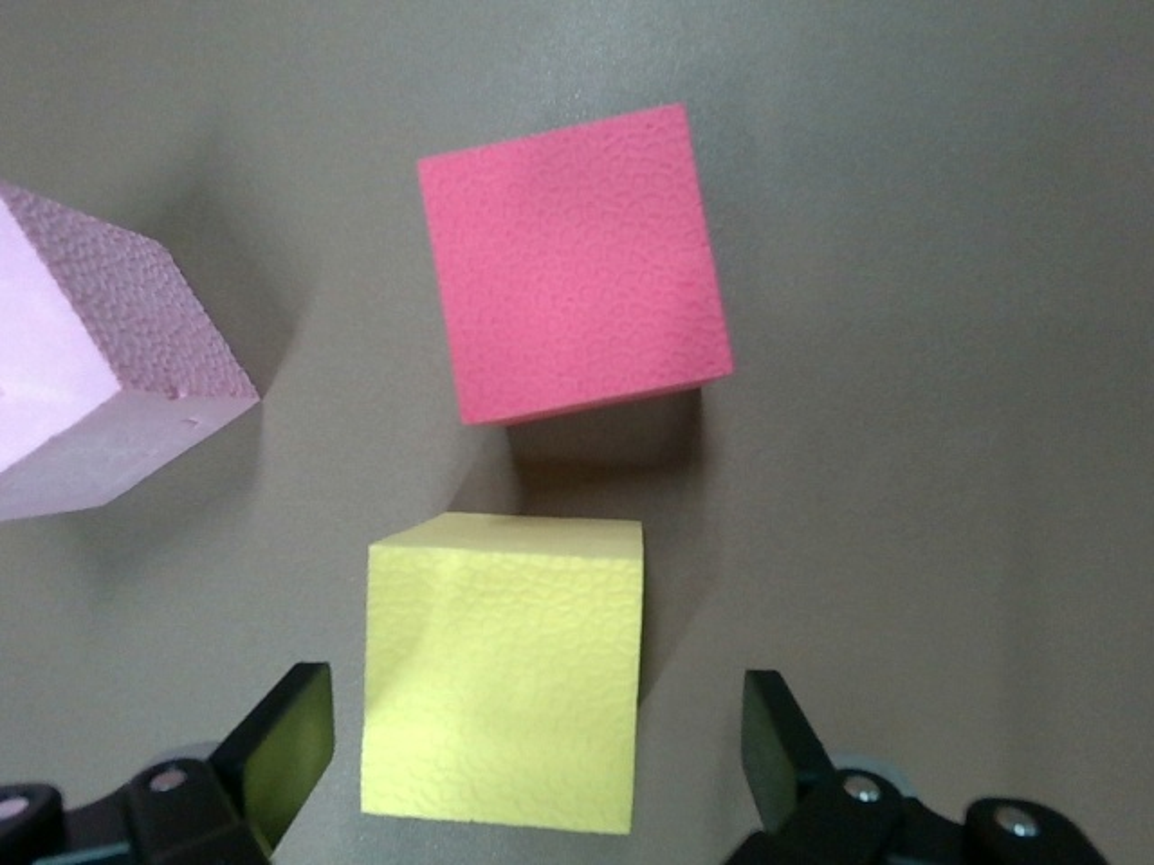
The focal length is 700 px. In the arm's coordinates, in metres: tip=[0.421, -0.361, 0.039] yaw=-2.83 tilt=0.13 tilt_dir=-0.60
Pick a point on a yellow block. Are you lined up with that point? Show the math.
Yellow block: at (505, 669)
Spot straight below the gripper: (538, 704)
Offset right in the image ≈ -0.004 m
Offset up in the image ≈ 0.014 m
Image right, in the arm's axes = (cos(yaw), sin(yaw)) = (cos(-2.83), sin(-2.83)) = (-0.952, -0.307)
Image up, in the arm's axes = (-sin(yaw), cos(yaw)) = (0.307, -0.952)
Move = offset right × image right + offset up × image up = -0.004 × (-0.952, -0.307) + 0.014 × (0.307, -0.952) = (0.008, -0.012) m
Target = tip + move = (0.421, -0.361) + (0.008, -0.012) = (0.429, -0.373) m
Length of the move = √(0.008² + (-0.012)²) = 0.014 m
Lined up (within 0.02 m)? 0.014 < 0.02, so yes
